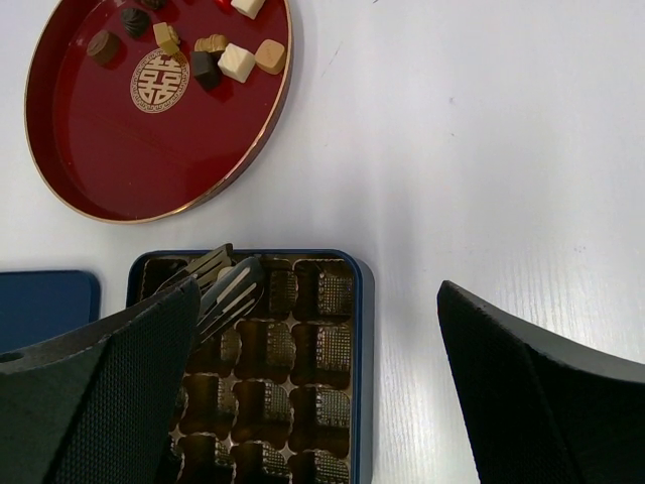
Which is the more distant of the spot at pixel column 573, row 360 and the red plate at column 92, row 151? -> The red plate at column 92, row 151.
Which is the more distant of the spot at pixel column 235, row 126 and the spot at pixel column 526, row 351? -> The spot at pixel column 235, row 126.
Which is the more distant of the spot at pixel column 359, row 458 and the spot at pixel column 160, row 231? -> The spot at pixel column 160, row 231.
Can you tell how far the spot at pixel column 247, row 16 is from the camera, in cm? -> 37.2 cm.
Distance from the spot at pixel column 359, row 458 to the red plate at column 92, row 151, in cm? -> 38.4 cm.
Based on this photo, what's the distance between the spot at pixel column 104, row 93 and the spot at pixel column 526, row 351, in cm? -> 46.5 cm.
How far are the spot at pixel column 573, row 360 and the spot at pixel column 235, row 126 from each other, in cm? -> 33.6 cm.
